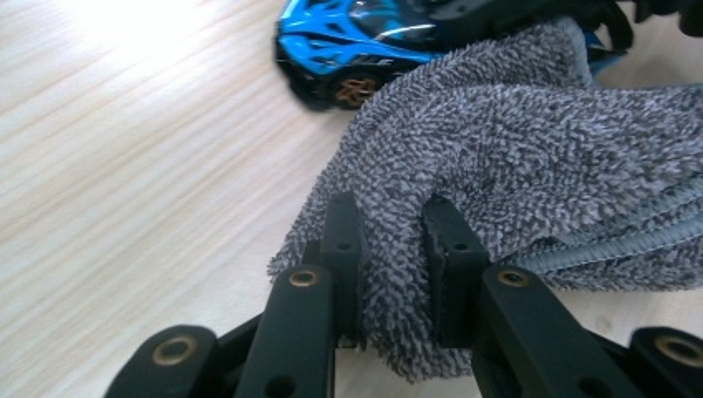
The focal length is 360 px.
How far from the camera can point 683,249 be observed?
87 mm

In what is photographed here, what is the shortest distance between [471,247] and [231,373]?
0.050 metres

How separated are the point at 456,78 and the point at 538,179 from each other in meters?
0.044

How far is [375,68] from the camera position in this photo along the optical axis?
0.462 feet

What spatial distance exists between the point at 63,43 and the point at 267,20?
3.48 inches

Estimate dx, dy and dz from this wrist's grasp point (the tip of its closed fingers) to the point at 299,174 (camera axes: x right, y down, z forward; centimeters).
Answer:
(-3.0, -1.7, 2.8)

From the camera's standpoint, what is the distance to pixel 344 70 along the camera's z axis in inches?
5.48

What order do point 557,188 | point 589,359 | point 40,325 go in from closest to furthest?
point 589,359 < point 557,188 < point 40,325

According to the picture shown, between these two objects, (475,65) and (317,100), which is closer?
(475,65)

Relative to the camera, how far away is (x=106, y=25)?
16.2cm

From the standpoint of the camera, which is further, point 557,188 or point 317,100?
point 317,100

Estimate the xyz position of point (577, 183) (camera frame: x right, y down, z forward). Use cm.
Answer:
(5.4, -0.4, 8.5)

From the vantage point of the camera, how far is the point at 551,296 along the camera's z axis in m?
0.063

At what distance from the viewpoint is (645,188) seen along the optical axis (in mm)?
80

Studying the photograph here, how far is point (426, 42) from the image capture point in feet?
0.476

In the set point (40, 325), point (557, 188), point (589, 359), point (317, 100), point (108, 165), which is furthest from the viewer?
point (317, 100)

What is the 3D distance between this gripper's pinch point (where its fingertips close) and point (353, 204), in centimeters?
2.5

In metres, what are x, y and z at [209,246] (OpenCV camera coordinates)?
(-0.049, 0.016, 0.125)

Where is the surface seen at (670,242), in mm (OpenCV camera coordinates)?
(77, 11, 87)

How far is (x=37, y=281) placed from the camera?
113mm

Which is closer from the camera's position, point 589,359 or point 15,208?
point 589,359

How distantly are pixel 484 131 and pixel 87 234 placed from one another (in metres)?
0.131

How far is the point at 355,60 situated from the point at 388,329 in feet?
0.336

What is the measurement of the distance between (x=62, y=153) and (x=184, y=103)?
47mm

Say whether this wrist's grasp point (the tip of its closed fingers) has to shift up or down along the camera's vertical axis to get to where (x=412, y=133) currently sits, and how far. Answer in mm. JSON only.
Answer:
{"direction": "up", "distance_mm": 25}

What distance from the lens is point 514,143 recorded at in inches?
3.51

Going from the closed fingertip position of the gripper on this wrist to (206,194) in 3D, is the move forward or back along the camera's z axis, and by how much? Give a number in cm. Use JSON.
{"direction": "forward", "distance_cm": 1.9}
